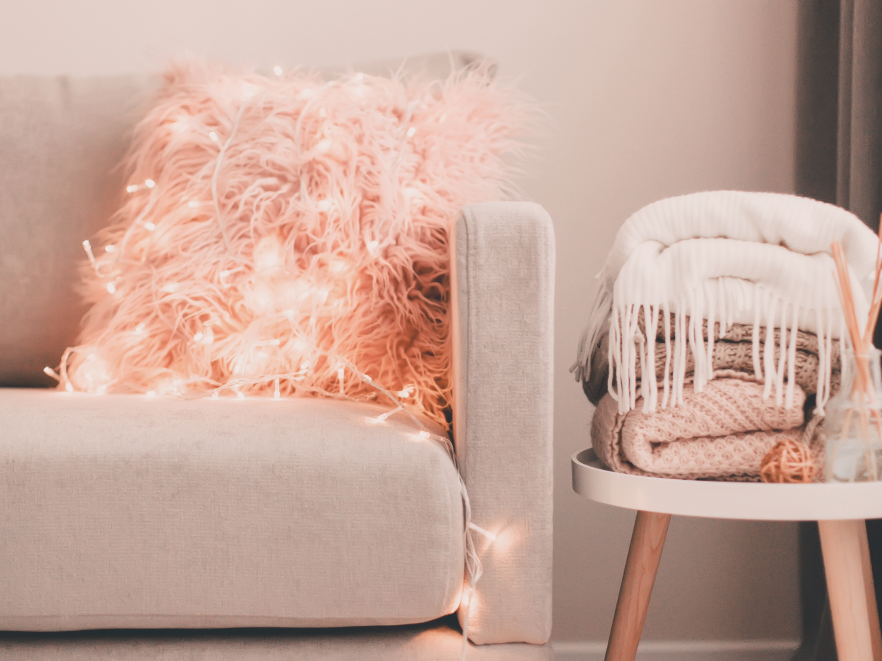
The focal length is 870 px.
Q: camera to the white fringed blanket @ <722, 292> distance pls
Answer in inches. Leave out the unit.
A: 34.6
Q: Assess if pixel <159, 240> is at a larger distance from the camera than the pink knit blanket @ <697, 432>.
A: yep
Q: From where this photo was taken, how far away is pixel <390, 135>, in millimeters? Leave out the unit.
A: 1167
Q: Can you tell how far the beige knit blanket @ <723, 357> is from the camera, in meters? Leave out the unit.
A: 0.893
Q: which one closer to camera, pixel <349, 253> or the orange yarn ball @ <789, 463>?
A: orange yarn ball @ <789, 463>
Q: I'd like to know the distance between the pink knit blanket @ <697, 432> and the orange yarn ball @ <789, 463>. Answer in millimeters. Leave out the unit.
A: 94
